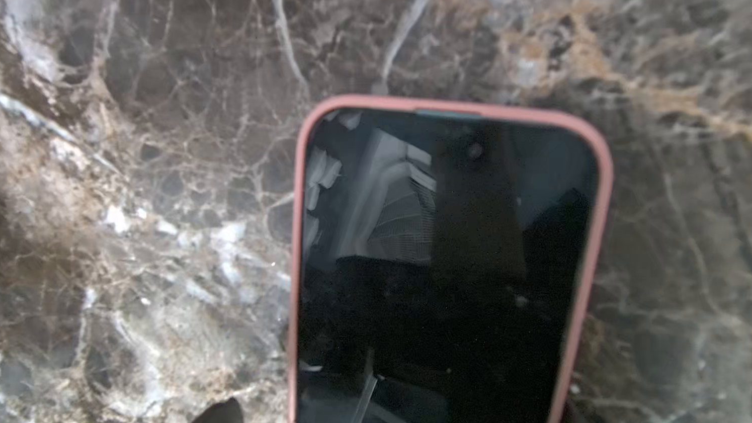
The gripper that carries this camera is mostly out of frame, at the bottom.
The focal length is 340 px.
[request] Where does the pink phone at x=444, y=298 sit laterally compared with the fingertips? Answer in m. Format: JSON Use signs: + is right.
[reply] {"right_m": 0.013}
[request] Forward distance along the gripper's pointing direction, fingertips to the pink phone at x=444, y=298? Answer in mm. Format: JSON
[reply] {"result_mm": 10}
